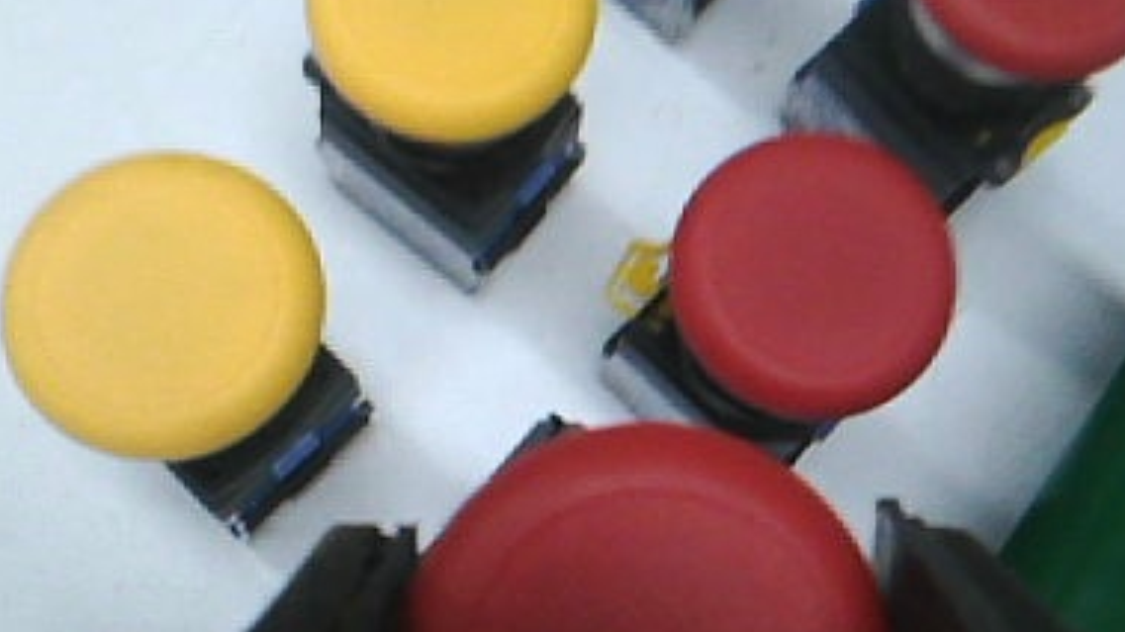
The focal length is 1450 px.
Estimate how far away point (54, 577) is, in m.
0.241
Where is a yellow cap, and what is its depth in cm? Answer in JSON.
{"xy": [164, 295], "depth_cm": 17.9}
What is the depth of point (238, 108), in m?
0.266
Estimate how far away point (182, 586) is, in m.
0.243
